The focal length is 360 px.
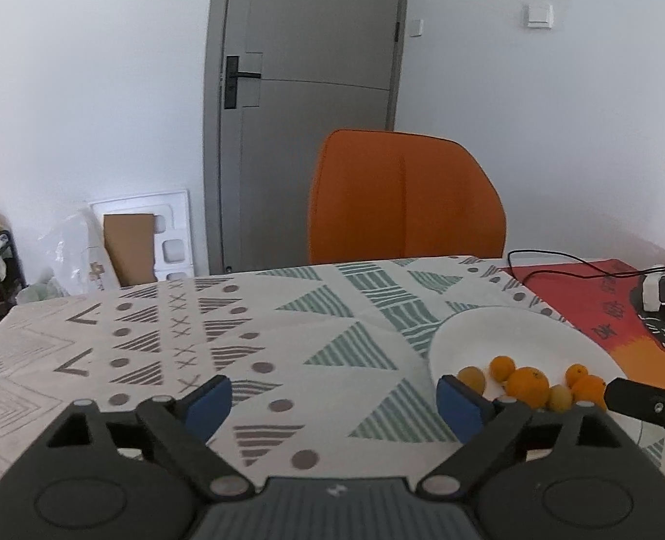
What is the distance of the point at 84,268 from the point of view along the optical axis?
1.188m

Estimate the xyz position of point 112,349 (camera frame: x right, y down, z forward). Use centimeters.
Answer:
(-20.5, 7.0, 28.7)

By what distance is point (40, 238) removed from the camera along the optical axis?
46.99 inches

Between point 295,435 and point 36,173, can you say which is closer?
point 295,435

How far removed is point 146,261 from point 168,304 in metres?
1.262

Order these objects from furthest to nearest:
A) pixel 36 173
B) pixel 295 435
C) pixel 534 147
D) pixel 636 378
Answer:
pixel 36 173 → pixel 534 147 → pixel 636 378 → pixel 295 435

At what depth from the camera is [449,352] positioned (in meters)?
0.283

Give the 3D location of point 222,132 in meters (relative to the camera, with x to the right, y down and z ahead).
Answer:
(-0.461, -0.581, 1.397)

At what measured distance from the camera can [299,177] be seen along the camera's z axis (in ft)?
5.241

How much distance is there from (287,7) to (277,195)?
0.867 m

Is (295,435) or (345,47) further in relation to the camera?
(345,47)

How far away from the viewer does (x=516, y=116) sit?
946 mm

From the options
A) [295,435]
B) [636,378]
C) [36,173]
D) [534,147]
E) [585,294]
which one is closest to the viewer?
[295,435]

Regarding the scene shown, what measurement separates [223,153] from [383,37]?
2.976 ft

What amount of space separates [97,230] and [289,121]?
94.5 cm

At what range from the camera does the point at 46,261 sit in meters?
1.250

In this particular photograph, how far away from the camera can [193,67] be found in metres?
1.237

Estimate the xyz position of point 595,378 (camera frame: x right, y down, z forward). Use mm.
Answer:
(224, 88, 238)

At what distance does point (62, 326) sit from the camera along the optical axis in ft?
1.005

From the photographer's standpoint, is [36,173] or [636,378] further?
[36,173]

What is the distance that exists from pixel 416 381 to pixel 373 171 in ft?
1.664

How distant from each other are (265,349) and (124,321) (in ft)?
0.514

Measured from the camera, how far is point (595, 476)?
48 mm
